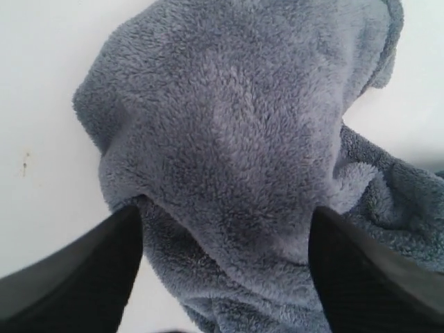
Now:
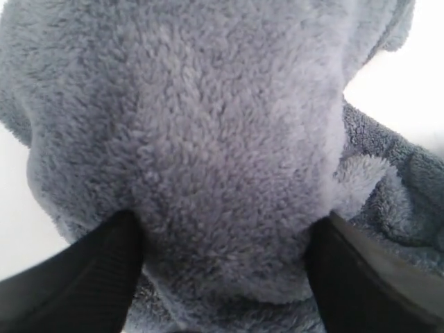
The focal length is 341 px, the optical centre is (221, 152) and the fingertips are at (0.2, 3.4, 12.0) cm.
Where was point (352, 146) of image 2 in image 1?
[348, 157]
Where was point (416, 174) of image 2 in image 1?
[396, 178]
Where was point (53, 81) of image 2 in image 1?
[151, 92]
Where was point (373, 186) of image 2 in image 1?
[366, 183]
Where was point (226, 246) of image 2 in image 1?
[266, 207]
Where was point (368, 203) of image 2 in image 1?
[361, 199]
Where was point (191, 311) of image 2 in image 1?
[240, 255]
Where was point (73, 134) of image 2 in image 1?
[165, 128]
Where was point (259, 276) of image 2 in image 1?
[286, 233]
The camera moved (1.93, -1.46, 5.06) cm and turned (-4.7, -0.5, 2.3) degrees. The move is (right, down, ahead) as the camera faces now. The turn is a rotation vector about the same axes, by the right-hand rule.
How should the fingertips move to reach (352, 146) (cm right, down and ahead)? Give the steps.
Match in image 1: (348, 157)
Lens distortion: small
With the camera's turn undone = (348, 157) rotated by (4.7, 0.5, -2.3) degrees = (351, 124)
Disparity in y = 124 - 146 = -22 px
Pixels from centre = 124 - 152 = -28 px
Depth = (focal length * move down - pixels from centre * move ahead) / disparity = (341 * (-1.46) - (-28) * 5.06) / (-22) = (-497.86 - (-141.68)) / (-22) = -356.18 / (-22) = 16.2 cm
Right of the camera = (x - centre x) * depth / focal length = (352 - 221) * 16.2 / 341 = 6.2 cm
Down from the camera = (y - centre y) * depth / focal length = (146 - 152) * 16.2 / 341 = -0.3 cm
Offset = (right, down, depth) - fingertips = (6.2, -0.3, 16.2) - (0.2, 3.4, 12.0) = (6.0, -3.7, 4.2) cm
Would closing now pinch that exact spot? no
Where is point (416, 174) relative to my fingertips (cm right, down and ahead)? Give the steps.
Match in image 1: (396, 178)
Lens distortion: small
With the camera's turn undone = (396, 178) rotated by (4.7, 0.5, -2.3) degrees = (400, 143)
Disparity in y = 143 - 174 = -31 px
Pixels from centre = 143 - 152 = -9 px
Depth = (focal length * move down - pixels from centre * move ahead) / disparity = (341 * (-1.46) - (-9) * 5.06) / (-31) = (-497.86 - (-45.54)) / (-31) = -452.32 / (-31) = 14.6 cm
Right of the camera = (x - centre x) * depth / focal length = (416 - 221) * 14.6 / 341 = 8.3 cm
Down from the camera = (y - centre y) * depth / focal length = (174 - 152) * 14.6 / 341 = 0.9 cm
Offset = (right, down, depth) - fingertips = (8.3, 0.9, 14.6) - (0.2, 3.4, 12.0) = (8.1, -2.5, 2.6) cm
Would closing now pinch that exact spot? no
